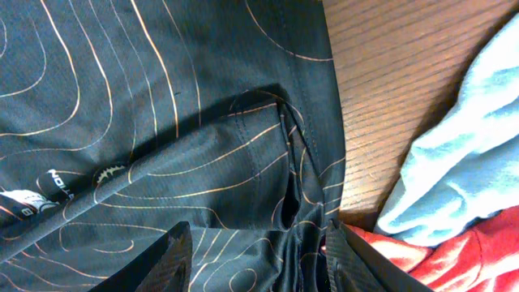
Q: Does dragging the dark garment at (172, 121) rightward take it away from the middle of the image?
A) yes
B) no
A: B
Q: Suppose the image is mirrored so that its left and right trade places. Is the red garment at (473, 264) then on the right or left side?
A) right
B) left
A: B
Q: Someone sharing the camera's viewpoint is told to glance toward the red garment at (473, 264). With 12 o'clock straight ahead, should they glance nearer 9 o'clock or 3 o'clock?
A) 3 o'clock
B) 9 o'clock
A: A
